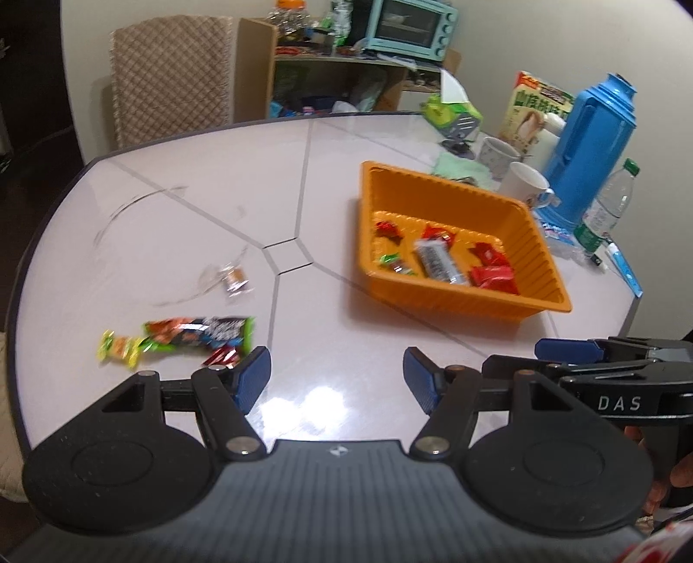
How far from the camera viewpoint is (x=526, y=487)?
4.1 cm

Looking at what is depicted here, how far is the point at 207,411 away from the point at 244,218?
0.37 m

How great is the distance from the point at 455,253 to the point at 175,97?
1.05 m

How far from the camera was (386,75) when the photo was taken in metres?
1.19

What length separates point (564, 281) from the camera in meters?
0.45

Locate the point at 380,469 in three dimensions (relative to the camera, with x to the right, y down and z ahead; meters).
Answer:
(0.008, 0.037, 0.053)

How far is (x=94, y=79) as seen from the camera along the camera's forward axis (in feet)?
2.67

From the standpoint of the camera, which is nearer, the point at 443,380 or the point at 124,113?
the point at 443,380

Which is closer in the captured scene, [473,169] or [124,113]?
[473,169]

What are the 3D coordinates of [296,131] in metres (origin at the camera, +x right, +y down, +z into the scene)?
(-0.083, -0.284, 0.596)

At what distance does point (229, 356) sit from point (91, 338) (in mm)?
162

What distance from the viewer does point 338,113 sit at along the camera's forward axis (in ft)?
2.28

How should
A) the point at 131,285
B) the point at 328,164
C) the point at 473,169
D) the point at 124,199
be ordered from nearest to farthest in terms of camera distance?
the point at 131,285, the point at 124,199, the point at 328,164, the point at 473,169

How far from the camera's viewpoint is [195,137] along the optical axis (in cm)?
53.1

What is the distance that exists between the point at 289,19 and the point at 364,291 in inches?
44.45

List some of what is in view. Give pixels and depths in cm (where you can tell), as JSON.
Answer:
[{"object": "silver bar", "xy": [438, 259], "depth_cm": 38.5}, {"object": "blue flask", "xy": [594, 143], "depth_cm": 41.9}, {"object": "small green candy", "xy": [390, 259], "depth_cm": 38.0}, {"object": "yellow candy", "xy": [116, 348], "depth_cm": 24.8}, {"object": "water bottle", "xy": [607, 208]}, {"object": "green-and-black packet", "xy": [203, 333], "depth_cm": 27.1}]

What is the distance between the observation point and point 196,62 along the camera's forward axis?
0.85 metres

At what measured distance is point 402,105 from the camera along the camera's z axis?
1.25 m
